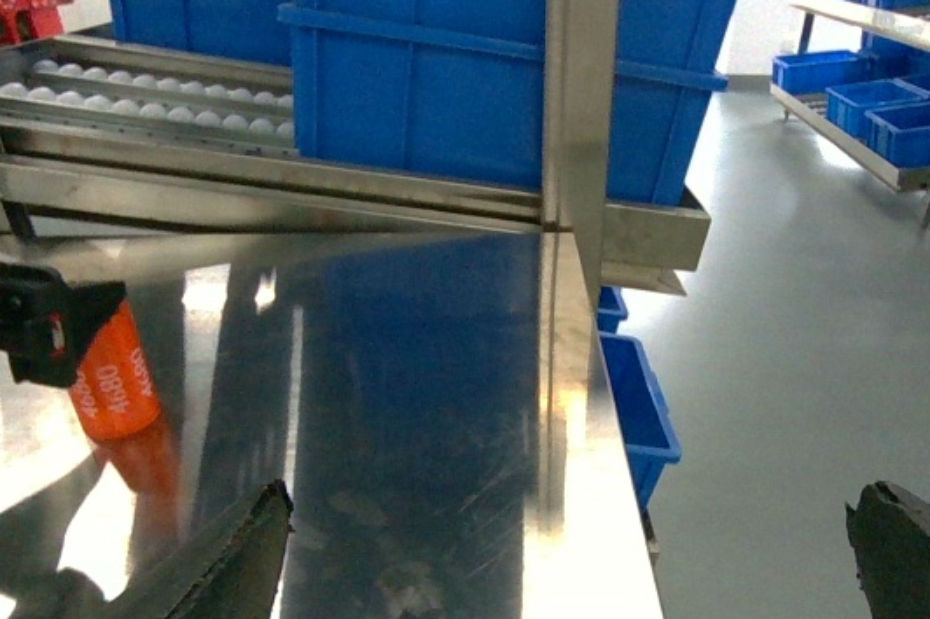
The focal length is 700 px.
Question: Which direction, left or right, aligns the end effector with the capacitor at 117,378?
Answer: Left, I think.

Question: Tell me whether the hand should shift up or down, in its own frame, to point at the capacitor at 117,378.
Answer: You'd move down.

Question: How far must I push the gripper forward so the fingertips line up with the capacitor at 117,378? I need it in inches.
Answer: 10.8 in.

